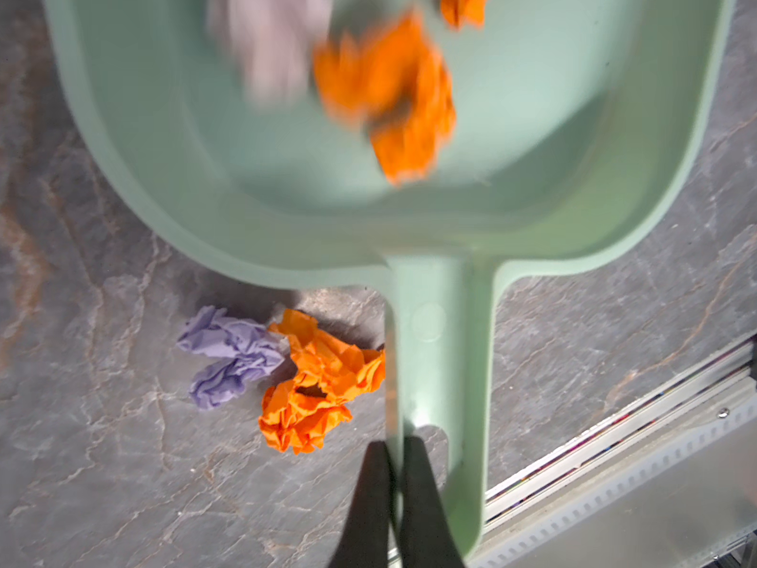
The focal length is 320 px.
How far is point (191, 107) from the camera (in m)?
0.08
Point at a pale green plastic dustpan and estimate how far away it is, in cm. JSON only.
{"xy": [584, 77], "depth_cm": 10.4}
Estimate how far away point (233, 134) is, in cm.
8.9
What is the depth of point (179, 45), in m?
0.08
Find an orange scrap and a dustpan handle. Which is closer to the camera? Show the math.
Orange scrap: pixel (342, 371), depth ≈ 12.5 cm
Dustpan handle: pixel (441, 292), depth ≈ 8.9 cm
Compare the depths: 8.9 < 12.5
Closer: dustpan handle
